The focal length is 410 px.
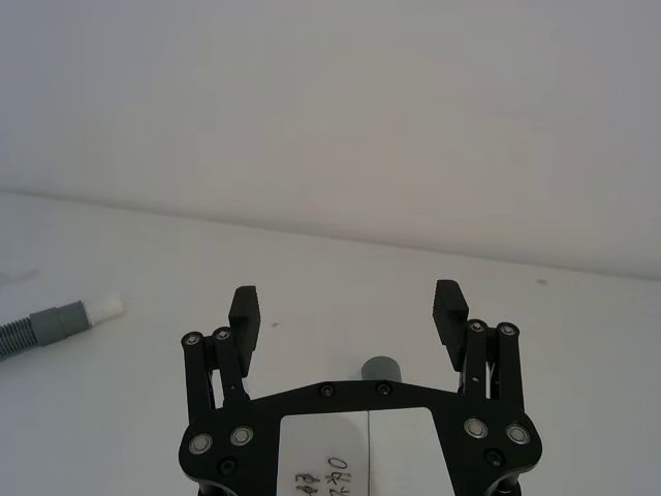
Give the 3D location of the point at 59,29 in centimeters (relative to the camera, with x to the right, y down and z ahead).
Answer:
(-33.1, -26.5, 48.8)

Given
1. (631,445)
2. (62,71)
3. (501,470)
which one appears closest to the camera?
(501,470)

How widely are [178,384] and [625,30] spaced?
20.49 inches

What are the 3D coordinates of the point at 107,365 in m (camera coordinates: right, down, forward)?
(-0.194, 0.102, 0.348)

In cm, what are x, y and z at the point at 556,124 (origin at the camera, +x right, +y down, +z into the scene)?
(24.3, -13.4, 43.8)

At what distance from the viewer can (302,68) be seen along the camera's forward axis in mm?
452

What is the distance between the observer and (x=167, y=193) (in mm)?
585

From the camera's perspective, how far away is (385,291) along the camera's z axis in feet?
1.48

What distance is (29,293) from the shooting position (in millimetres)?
436

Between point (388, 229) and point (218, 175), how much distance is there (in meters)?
0.24

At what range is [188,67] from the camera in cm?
48.5

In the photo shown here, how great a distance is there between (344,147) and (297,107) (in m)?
0.07

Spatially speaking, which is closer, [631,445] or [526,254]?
[631,445]

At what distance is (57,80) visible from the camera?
0.52m

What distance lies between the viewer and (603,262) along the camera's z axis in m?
0.52

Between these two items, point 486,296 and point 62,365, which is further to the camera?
point 486,296

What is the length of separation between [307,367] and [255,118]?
0.31 meters

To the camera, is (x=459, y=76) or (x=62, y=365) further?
(x=459, y=76)

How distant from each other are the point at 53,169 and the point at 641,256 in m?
0.82

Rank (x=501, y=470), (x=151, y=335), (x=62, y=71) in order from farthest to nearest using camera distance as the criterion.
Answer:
(x=62, y=71) → (x=151, y=335) → (x=501, y=470)

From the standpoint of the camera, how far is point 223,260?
0.51 meters

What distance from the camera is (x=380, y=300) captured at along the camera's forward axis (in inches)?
17.27

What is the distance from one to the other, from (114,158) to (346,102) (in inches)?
13.46
